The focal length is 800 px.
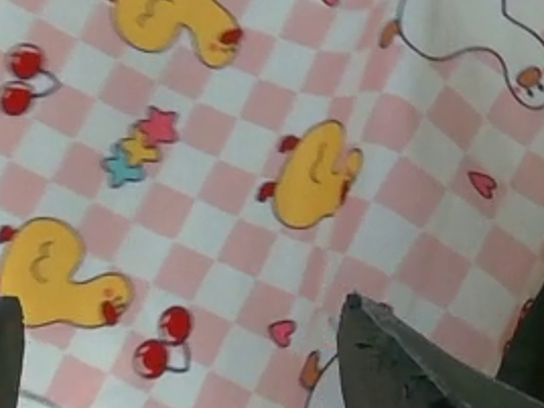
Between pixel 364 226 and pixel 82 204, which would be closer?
pixel 364 226

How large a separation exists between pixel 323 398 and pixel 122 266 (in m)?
0.082

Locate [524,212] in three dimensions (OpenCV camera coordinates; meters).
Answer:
(0.077, 0.003, 0.252)

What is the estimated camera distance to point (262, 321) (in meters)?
0.265

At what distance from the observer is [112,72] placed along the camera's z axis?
11.05 inches

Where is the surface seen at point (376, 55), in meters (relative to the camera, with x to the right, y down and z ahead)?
(0.034, -0.048, 0.266)

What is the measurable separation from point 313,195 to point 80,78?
0.307 feet

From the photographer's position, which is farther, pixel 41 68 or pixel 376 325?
pixel 41 68

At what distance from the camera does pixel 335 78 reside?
10.72 inches

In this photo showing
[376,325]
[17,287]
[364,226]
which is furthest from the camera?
[17,287]

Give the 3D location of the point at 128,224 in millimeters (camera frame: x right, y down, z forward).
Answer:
(-50, 7, 273)

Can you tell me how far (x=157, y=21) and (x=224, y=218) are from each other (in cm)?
7.4

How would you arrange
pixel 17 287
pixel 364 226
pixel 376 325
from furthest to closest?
pixel 17 287, pixel 364 226, pixel 376 325

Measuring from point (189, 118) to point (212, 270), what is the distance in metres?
0.054

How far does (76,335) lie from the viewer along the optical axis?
0.869 ft

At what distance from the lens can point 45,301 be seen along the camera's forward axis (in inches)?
10.51

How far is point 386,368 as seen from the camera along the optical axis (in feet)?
0.394

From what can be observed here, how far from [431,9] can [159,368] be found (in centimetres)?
14.8

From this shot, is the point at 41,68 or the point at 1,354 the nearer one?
the point at 1,354

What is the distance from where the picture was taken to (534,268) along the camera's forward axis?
0.251m

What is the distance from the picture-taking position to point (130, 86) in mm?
280

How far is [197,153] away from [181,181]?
11mm

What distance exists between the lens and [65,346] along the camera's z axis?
0.867 ft
